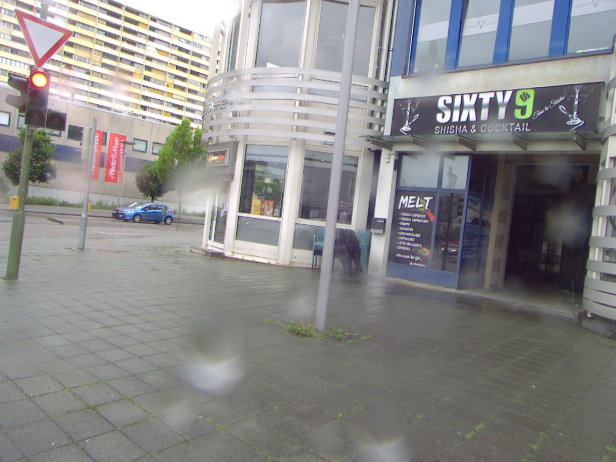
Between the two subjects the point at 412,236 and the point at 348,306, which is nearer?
the point at 348,306

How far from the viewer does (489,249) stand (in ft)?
38.5

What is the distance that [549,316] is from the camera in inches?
325

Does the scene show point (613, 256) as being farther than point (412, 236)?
No

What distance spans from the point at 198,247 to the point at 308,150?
6172 millimetres

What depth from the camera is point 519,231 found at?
966 inches

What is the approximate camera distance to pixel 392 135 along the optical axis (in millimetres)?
11367

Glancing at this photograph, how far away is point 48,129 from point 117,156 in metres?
45.3

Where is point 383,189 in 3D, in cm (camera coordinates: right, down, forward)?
(192, -103, 1172)

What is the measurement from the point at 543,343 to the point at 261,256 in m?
8.11

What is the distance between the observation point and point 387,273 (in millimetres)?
11720

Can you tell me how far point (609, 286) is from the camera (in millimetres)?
6958

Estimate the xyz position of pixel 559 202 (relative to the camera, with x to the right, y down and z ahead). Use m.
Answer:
(9.09, -1.01, 16.45)

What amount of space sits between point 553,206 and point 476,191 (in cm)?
1165

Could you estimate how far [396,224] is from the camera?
459 inches

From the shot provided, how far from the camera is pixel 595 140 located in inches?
342

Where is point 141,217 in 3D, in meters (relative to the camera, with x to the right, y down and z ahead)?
(-11.67, -0.92, 32.57)

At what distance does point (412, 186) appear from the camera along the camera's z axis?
11.5 metres

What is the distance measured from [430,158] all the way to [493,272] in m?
3.33

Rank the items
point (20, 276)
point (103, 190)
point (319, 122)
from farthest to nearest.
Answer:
point (103, 190)
point (319, 122)
point (20, 276)

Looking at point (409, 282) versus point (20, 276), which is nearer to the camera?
point (20, 276)

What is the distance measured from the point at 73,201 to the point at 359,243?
49.7m

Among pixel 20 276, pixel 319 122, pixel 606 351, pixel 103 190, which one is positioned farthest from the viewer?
pixel 103 190
